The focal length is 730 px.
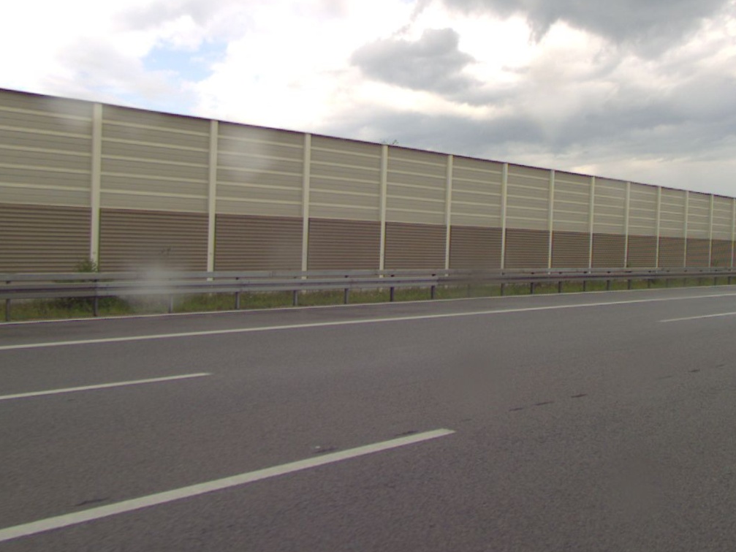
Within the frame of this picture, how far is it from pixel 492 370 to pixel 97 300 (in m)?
13.8

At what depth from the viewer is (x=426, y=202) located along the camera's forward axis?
31.1 metres

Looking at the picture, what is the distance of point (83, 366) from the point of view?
920cm

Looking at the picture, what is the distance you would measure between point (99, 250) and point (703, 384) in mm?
17345

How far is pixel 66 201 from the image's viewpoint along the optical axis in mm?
20522

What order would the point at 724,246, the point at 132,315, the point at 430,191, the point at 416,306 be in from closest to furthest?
the point at 132,315 → the point at 416,306 → the point at 430,191 → the point at 724,246

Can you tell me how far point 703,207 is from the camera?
164 feet

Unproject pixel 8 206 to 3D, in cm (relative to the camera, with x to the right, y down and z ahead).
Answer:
(-986, -183, 1929)

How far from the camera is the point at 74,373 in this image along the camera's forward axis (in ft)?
29.0

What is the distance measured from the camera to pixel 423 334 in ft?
43.6

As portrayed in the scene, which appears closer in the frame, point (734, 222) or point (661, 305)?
point (661, 305)

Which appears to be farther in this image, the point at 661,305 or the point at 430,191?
the point at 430,191

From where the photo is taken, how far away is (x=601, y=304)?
22081 mm

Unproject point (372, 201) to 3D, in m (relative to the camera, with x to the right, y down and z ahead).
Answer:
(0.13, -2.86, 28.92)

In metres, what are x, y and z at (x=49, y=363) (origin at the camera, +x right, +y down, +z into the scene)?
(-4.25, 1.11, 9.46)

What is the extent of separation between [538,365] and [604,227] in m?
33.6

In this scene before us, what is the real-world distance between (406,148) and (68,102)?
14071 mm

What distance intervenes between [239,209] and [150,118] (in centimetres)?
426

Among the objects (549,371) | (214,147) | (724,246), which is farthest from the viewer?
(724,246)

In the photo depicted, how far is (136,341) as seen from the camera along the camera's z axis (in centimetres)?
1181

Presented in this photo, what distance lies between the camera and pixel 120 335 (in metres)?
12.6

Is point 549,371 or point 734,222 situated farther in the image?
point 734,222

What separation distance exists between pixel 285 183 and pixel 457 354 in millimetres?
16282
